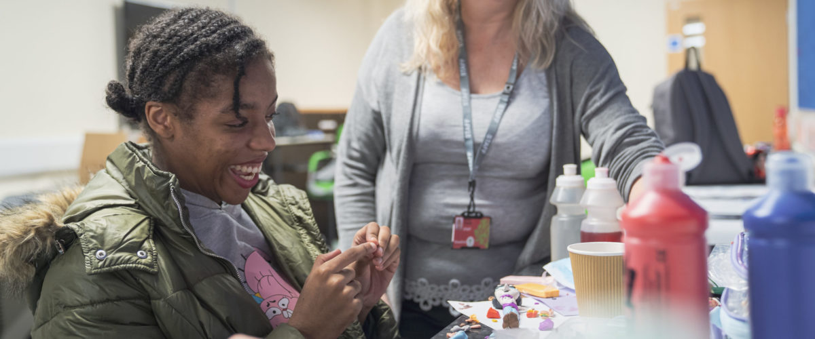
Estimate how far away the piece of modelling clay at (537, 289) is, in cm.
103.2
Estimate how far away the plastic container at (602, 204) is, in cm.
106.7
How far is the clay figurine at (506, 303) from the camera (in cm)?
94.3
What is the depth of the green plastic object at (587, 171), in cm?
182.7
